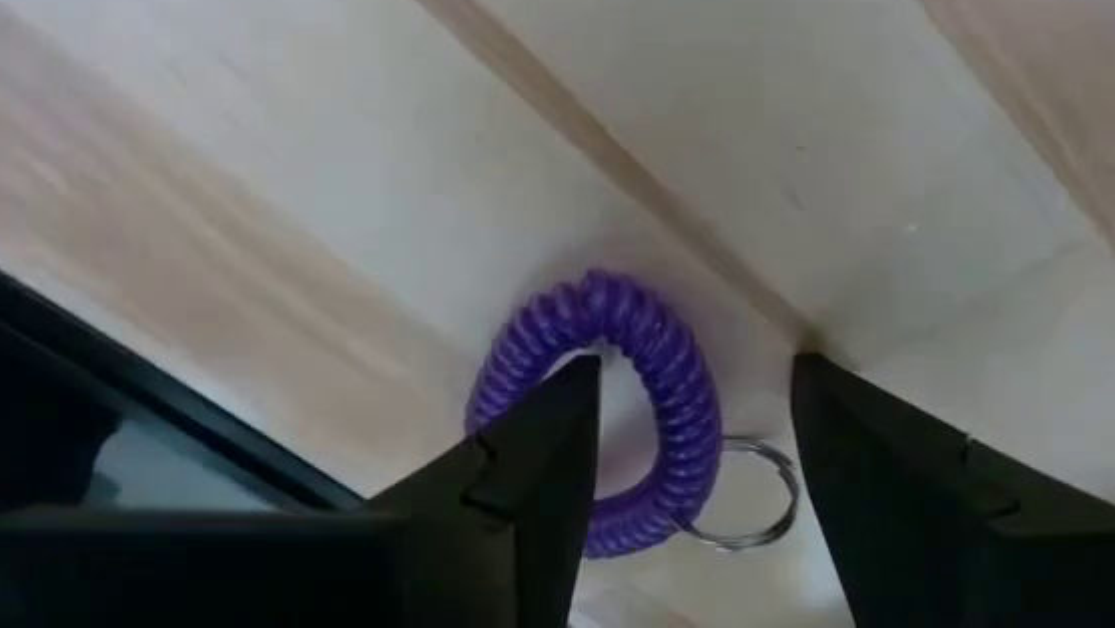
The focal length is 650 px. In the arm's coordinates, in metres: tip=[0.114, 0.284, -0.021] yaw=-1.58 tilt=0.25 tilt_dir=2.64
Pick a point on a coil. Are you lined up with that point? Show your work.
Coil: at (686, 430)
Where the gripper would land: (698, 381)
Gap right in the picture ~ -0.001 m
Gap up in the picture ~ 0.001 m
Picture right, in the arm's axes = (cos(yaw), sin(yaw)) = (cos(-1.58), sin(-1.58)) = (-0.009, -1.000)
Picture up, in the arm's axes = (-sin(yaw), cos(yaw)) = (1.000, -0.009)
Move = gap right * picture right + gap up * picture up = -0.001 * (-0.009, -1.000) + 0.001 * (1.000, -0.009) = (0.001, 0.001) m
Goal = tip + move = (0.114, 0.284) + (0.001, 0.001) = (0.115, 0.285) m
Distance to move = sqrt(0.001**2 + 0.001**2) = 0.001 m
Lined up (within 0.02 m)? 0.001 < 0.02, so yes
